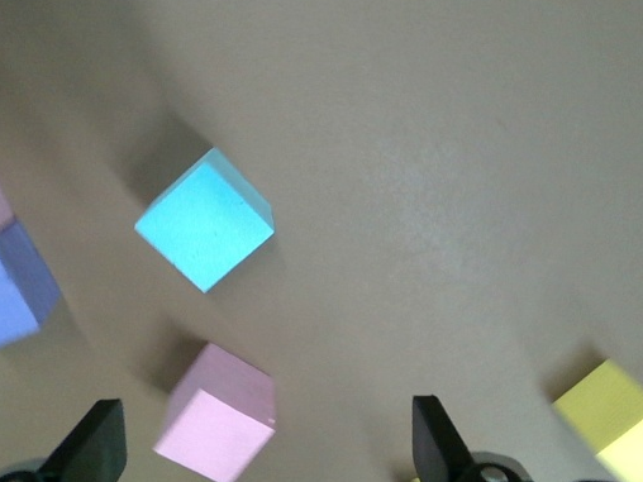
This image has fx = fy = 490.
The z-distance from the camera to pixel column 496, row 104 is 13.6 inches.
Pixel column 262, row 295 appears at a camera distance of 14.7 inches.
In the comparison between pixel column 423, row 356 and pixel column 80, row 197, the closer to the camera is pixel column 80, row 197.
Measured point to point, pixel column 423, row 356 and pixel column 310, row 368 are 3.6 inches apart.
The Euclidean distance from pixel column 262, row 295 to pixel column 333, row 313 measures 2.2 inches.
